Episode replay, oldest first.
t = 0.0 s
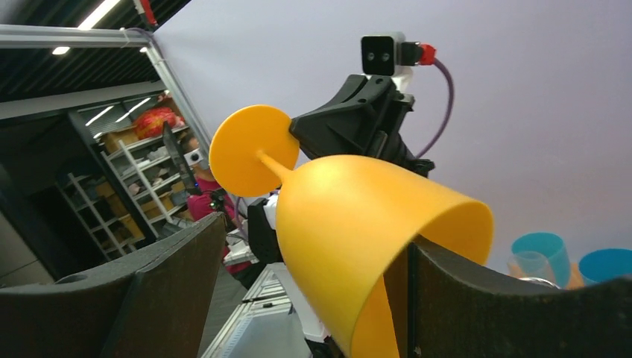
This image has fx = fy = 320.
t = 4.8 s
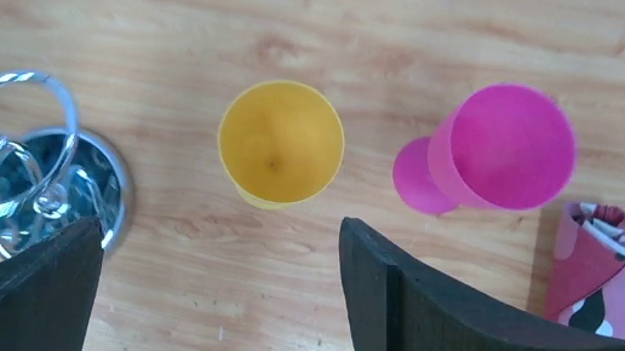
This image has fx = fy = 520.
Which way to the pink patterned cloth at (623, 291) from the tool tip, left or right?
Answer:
right
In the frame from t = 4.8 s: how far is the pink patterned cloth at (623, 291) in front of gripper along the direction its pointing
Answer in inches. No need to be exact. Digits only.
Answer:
4
